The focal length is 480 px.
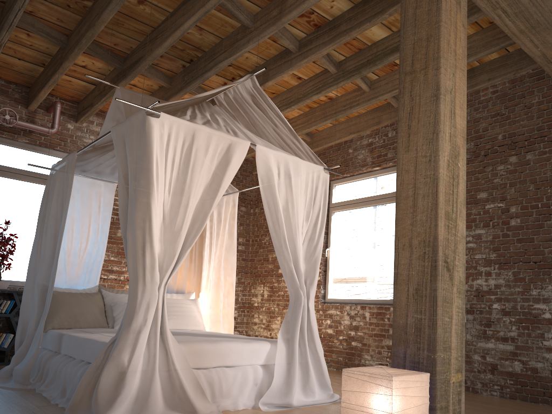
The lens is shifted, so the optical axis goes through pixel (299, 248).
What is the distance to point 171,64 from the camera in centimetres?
538

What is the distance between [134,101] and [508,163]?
12.3 feet

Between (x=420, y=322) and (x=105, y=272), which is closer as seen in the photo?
(x=420, y=322)

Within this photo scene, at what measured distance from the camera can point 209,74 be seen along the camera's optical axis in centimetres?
507

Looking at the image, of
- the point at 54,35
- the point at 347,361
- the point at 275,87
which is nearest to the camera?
the point at 54,35

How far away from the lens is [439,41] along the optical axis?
8.68 feet

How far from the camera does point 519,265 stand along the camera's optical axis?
15.6ft

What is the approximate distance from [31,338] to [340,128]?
4651 mm

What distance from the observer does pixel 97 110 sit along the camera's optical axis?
5.94 meters

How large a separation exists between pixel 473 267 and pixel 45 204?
4.43 m

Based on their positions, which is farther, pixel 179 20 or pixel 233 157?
pixel 179 20

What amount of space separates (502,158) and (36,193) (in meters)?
5.57

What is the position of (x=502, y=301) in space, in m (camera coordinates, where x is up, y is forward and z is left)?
(-0.54, 4.85, -2.07)

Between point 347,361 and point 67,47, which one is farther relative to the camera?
point 347,361

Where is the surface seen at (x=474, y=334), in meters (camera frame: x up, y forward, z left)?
(-0.91, 5.02, -1.85)

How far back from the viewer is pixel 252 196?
824 cm

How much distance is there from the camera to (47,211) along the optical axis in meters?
4.59

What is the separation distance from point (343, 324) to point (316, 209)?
254cm

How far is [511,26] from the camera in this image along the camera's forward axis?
3.83 meters

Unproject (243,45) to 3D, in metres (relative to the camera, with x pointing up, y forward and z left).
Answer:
(1.95, 4.58, 0.55)

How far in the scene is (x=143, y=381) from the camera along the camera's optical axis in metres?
3.09

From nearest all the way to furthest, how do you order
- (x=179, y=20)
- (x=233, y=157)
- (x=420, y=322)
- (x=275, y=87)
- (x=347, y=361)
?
(x=420, y=322) → (x=233, y=157) → (x=179, y=20) → (x=275, y=87) → (x=347, y=361)

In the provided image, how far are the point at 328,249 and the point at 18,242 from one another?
399cm
